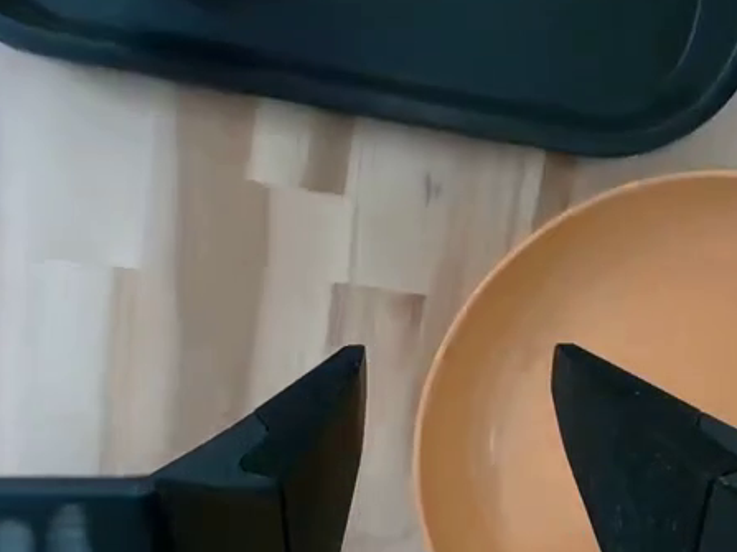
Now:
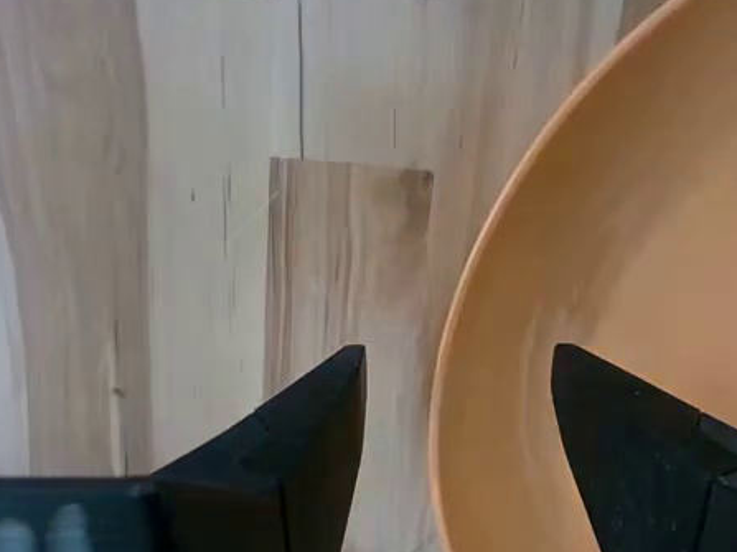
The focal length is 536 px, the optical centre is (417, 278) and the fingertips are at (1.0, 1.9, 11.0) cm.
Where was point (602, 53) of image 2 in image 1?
[522, 239]
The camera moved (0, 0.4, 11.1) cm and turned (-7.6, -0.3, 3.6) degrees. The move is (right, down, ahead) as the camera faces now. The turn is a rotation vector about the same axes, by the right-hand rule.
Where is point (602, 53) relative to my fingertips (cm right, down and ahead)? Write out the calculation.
Same point in image 1: (522, 239)
Lens distortion: small
With the camera's turn undone = (522, 239) rotated by (7.6, 0.3, -3.6) degrees = (522, 160)
Shift in y = 160 - 53 = 107 px
Pixels from centre = 160 - 278 = -118 px
Depth = (focal length * move down - pixels from centre * move ahead) / shift = (536 * 0.4 - (-118) * 11.1) / 107 = (214.4 - (-1309.8)) / 107 = 1524.2 / 107 = 14.2 cm
Right of the camera = (x - centre x) * depth / focal length = (602 - 417) * 14.2 / 536 = 4.9 cm
Down from the camera = (y - centre y) * depth / focal length = (53 - 278) * 14.2 / 536 = -6.0 cm
Offset = (right, down, depth) - fingertips = (4.9, -6.0, 14.2) - (1.0, 1.9, 11.0) = (3.9, -7.9, 3.2) cm
Between the fingers? no
